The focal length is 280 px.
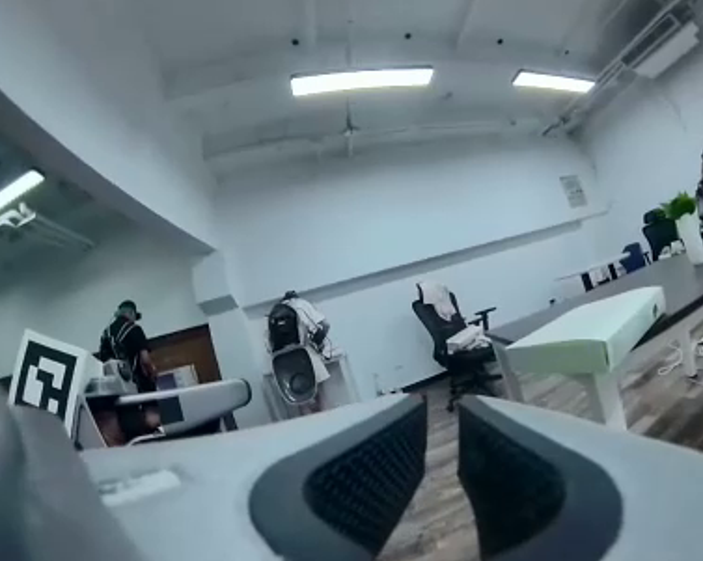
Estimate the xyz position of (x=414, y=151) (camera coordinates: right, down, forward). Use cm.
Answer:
(82.4, -182.4, 367.7)

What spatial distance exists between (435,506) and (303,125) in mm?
3768

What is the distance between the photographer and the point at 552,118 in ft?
10.464

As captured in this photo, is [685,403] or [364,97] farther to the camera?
[364,97]

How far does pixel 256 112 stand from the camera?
296.7cm

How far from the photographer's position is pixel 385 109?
326.5 cm

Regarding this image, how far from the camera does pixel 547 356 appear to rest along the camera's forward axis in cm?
46.1

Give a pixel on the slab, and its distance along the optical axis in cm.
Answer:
[590, 327], 41.7 cm

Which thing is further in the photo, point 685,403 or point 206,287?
point 206,287

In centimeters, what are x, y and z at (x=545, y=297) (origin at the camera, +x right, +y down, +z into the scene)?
(274.4, 29.7, 341.1)

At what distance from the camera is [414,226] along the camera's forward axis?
3.551 metres

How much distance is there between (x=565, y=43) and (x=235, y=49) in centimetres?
381.8

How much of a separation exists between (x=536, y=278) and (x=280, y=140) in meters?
3.892

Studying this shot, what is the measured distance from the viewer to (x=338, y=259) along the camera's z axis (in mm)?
3536

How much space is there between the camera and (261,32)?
208.8cm

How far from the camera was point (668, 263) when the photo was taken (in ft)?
2.722

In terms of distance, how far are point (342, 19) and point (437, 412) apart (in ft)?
12.270

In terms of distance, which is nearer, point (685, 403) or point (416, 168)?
point (685, 403)
